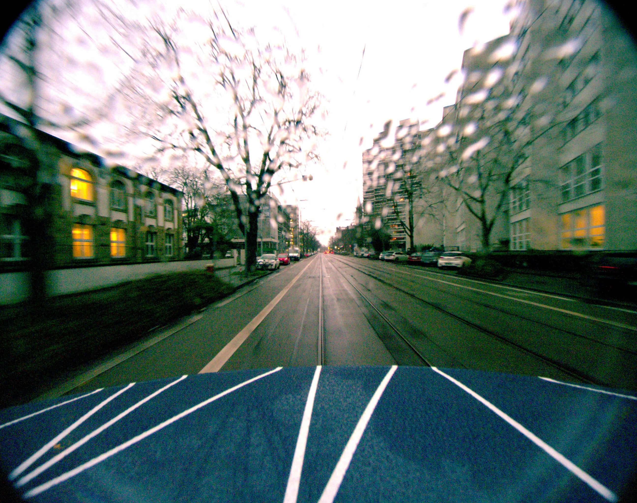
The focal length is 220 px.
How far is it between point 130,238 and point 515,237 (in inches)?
1427

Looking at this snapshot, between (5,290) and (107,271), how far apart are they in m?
2.99

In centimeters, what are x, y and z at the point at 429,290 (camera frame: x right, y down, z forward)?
(457, 151, 933)

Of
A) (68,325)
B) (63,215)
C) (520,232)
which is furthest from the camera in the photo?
(520,232)

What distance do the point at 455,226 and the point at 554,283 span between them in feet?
95.8

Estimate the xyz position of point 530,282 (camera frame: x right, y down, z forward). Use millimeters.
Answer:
(10490, 1432, 11145)

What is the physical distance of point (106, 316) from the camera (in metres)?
4.80

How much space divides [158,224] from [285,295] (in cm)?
1839

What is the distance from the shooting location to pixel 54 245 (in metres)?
12.4

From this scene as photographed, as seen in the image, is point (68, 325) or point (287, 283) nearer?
point (68, 325)

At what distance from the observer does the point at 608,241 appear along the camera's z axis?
43.6 ft

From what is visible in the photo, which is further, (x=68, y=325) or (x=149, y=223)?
(x=149, y=223)

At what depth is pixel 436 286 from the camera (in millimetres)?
10385

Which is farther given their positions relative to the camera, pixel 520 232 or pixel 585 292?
pixel 520 232

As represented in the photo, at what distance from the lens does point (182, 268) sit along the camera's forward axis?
46.9ft

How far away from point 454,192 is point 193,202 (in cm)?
4415

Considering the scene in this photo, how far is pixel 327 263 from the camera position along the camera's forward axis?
1110 inches

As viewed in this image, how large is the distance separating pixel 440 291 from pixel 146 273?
45.4ft

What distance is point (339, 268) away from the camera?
21.2m

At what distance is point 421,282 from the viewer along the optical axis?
11587mm

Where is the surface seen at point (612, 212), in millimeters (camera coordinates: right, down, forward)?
(17257, -2451, 13199)

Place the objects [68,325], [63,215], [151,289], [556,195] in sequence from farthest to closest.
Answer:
[556,195]
[63,215]
[151,289]
[68,325]

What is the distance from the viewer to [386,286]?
1054 cm
